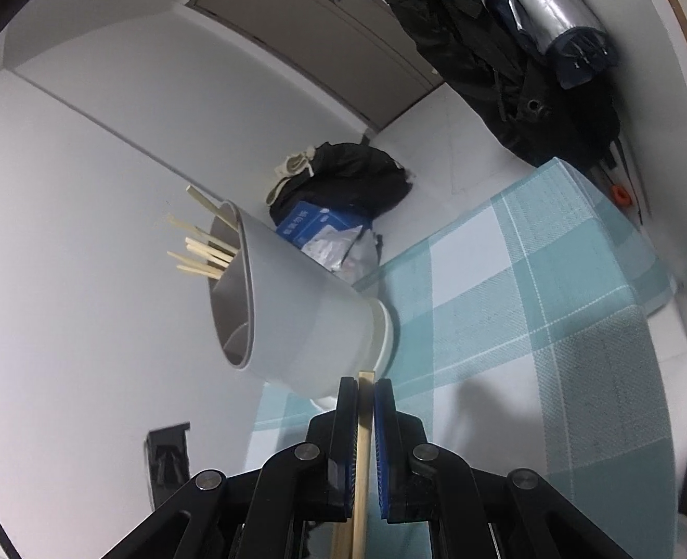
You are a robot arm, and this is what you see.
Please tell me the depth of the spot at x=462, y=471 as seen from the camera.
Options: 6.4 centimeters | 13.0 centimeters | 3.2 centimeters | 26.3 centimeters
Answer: 6.4 centimeters
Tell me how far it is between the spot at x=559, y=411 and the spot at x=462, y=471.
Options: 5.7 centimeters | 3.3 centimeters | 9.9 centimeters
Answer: 9.9 centimeters
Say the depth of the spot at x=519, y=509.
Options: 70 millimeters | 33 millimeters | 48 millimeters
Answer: 48 millimeters
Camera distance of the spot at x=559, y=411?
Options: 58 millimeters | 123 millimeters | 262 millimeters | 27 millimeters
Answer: 123 millimeters
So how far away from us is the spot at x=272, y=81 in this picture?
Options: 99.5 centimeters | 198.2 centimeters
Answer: 198.2 centimeters
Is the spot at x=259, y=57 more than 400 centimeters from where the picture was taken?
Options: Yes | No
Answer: No
